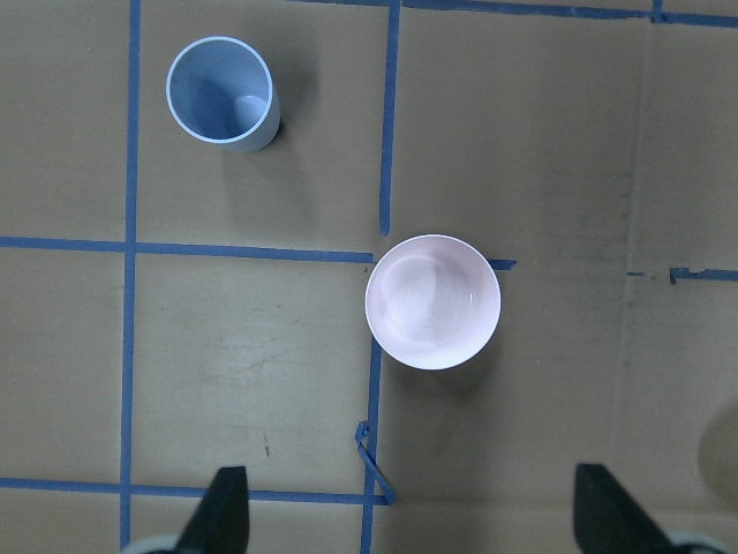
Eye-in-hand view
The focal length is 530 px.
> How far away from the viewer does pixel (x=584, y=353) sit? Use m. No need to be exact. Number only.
0.52
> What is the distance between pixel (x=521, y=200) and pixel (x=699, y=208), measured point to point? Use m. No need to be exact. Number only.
0.17
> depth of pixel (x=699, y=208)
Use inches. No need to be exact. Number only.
20
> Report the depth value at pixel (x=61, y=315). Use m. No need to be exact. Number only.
0.51
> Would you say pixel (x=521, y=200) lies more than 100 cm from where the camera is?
No.
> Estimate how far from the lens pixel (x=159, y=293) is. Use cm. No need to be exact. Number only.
51
